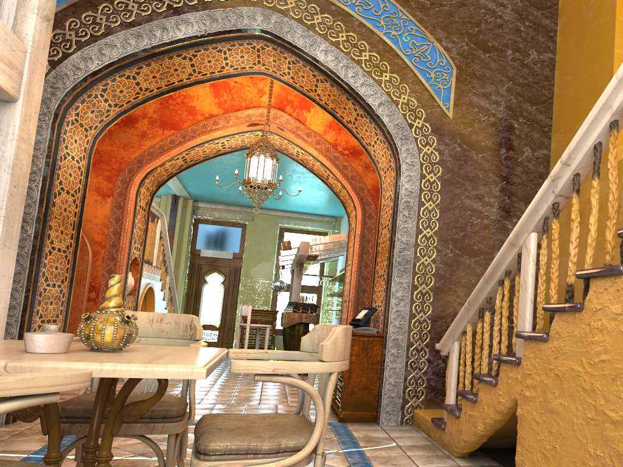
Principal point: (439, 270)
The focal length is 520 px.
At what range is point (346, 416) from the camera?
5.99 m

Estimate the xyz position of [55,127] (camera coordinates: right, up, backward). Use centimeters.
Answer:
(-389, 145, -526)

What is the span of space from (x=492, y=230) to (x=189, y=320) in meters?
4.08

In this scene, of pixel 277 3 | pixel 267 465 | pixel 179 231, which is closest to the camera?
pixel 267 465

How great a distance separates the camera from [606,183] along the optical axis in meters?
5.69

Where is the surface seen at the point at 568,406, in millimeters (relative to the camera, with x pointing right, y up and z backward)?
(791, -800, -3049)

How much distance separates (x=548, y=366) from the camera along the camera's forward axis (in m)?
3.31

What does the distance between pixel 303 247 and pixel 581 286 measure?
5.79 meters

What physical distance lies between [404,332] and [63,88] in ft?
14.3

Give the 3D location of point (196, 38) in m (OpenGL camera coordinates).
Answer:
(-2.69, 2.56, -5.71)

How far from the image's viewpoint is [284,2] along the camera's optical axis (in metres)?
6.04

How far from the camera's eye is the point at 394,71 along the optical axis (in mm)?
6384

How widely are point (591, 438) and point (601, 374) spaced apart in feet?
1.18

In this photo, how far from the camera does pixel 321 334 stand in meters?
2.88

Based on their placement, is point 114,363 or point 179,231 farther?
point 179,231

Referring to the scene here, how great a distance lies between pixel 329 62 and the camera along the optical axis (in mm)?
6044

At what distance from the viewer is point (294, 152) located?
968 centimetres

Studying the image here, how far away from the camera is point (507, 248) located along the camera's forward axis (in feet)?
13.3

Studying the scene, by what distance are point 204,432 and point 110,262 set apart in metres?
7.15

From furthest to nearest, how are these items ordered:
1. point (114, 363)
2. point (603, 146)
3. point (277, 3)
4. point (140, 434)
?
point (277, 3)
point (603, 146)
point (140, 434)
point (114, 363)

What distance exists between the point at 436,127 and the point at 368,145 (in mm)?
1109

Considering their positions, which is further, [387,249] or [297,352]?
[387,249]
